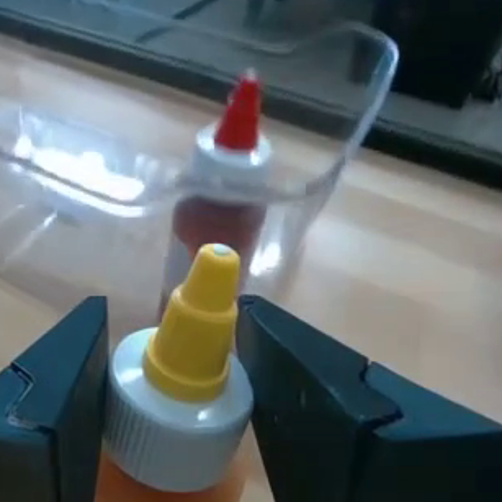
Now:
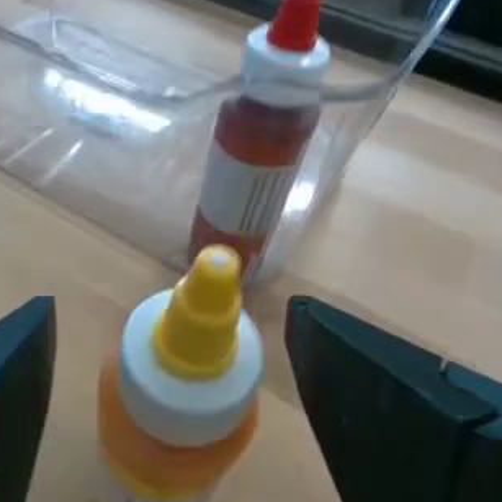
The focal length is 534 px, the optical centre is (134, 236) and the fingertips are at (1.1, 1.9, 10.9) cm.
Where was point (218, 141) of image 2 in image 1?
[176, 235]
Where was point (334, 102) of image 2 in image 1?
[277, 200]
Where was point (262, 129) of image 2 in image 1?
[215, 225]
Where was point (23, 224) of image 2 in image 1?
out of view
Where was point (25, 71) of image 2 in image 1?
out of view
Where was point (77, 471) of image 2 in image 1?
out of view
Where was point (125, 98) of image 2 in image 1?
[86, 194]
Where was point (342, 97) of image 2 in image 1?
[284, 196]
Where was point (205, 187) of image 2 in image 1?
[166, 275]
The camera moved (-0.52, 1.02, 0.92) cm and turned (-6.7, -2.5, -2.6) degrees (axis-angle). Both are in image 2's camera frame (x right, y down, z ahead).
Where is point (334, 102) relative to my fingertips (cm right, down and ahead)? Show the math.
Match in image 1: (277, 200)
Lens distortion: small
With the camera's turn undone = (277, 200) rotated by (6.7, 2.5, 2.6) degrees = (308, 143)
Parallax in y = 143 - 102 = 41 px
Pixels from centre = 143 - 236 = -93 px
Depth = (focal length * move down - pixels from centre * move ahead) / parallax = (534 * 1.02 - (-93) * 0.92) / 41 = (544.68 - (-85.56)) / 41 = 630.24 / 41 = 15.4 cm
Right of the camera = (x - centre x) * depth / focal length = (334 - 134) * 15.4 / 534 = 5.8 cm
Down from the camera = (y - centre y) * depth / focal length = (102 - 236) * 15.4 / 534 = -3.9 cm
From the fingertips = (right, down, depth) - fingertips = (5.8, -3.9, 15.4) - (1.1, 1.9, 10.9) = (4.7, -5.8, 4.5) cm
Would the fingertips close on that exact spot? no
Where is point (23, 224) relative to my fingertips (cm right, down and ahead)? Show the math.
Match in image 1: out of view, so can't triangulate
Depth: about 24.4 cm
Right of the camera = (x - centre x) * depth / focal length = (23 - 134) * 24.4 / 534 = -5.1 cm
Down from the camera = (y - centre y) * depth / focal length = (224 - 236) * 24.4 / 534 = -0.5 cm
From the fingertips = (right, down, depth) - fingertips = (-5.1, -0.5, 24.4) - (1.1, 1.9, 10.9) = (-6.2, -2.4, 13.5) cm
Would the fingertips close on that exact spot? no
